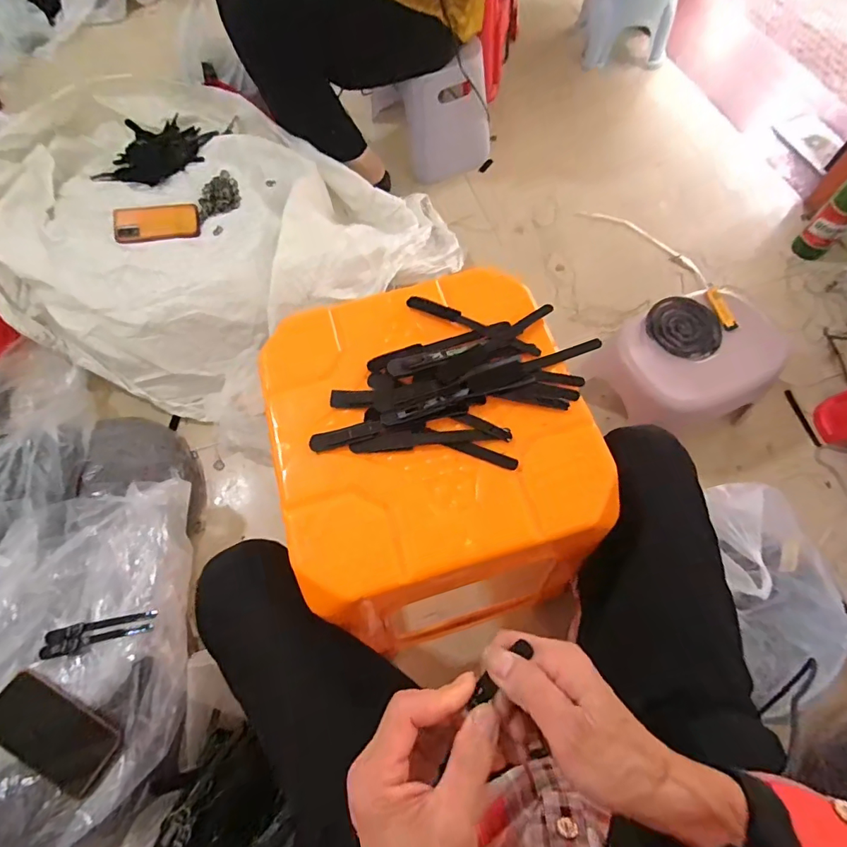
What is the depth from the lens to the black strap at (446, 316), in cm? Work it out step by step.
Edge pixels: (408, 299), (485, 328)
Physical size across the line of sight ≈ 8.2 cm
Size in the image = √((485 − 408)² + (328 − 299)²) = 82 px
Focal length ≈ 460 px
Depth = focal length × physical size / size in the image = 460 × 8.2 / 82 = 46.0 cm
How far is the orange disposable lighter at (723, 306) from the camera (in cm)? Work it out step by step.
Edge pixels: (709, 287), (732, 331)
Physical size across the line of sight ≈ 8.4 cm
Size in the image = √((732 − 709)² + (331 − 287)²) = 50 px
Depth = focal length × physical size / size in the image = 460 × 8.4 / 50 = 77.3 cm
